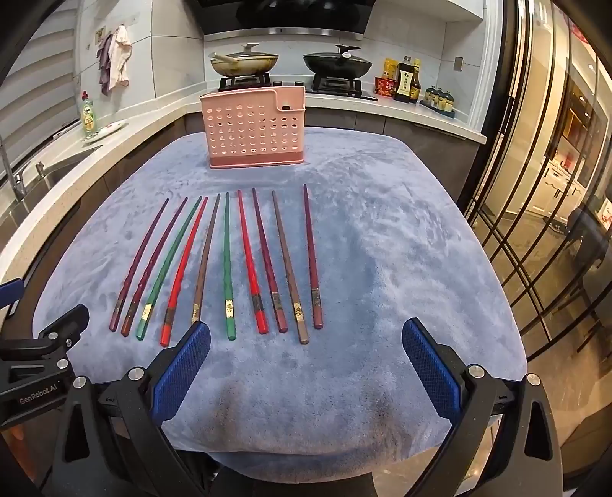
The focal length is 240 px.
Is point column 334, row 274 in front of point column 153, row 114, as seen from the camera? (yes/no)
Yes

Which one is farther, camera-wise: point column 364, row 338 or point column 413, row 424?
point column 364, row 338

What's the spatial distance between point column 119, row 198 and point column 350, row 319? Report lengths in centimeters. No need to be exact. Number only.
47

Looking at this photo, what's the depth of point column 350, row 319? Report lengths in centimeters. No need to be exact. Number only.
21

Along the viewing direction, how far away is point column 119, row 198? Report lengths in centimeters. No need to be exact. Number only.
35

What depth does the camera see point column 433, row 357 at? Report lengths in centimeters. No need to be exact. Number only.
8

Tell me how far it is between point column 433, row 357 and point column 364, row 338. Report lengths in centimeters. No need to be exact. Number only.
12

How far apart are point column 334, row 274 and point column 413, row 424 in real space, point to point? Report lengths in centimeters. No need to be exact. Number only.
17

